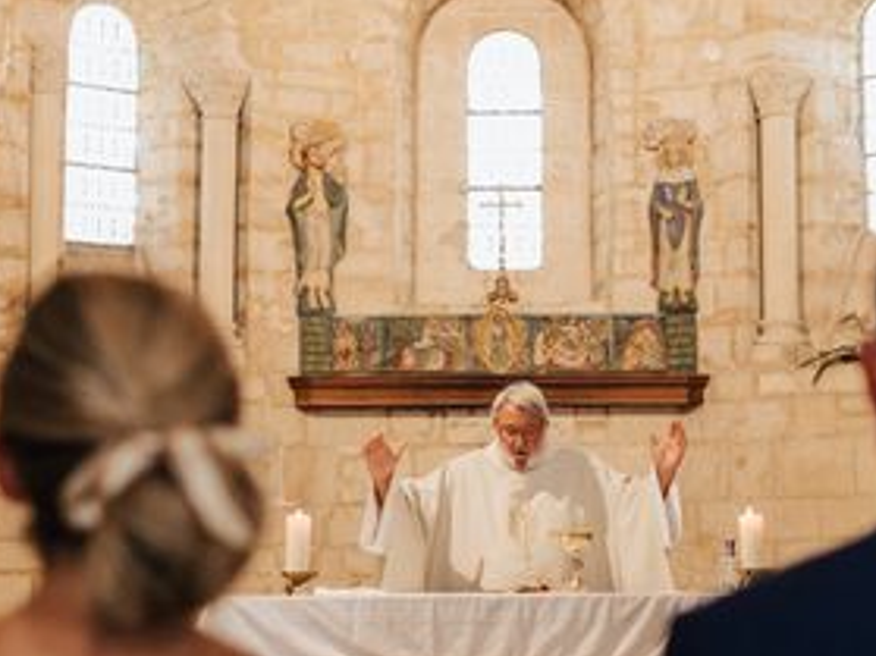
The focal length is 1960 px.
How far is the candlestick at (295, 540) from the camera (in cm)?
658.6
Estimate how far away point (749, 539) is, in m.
7.312
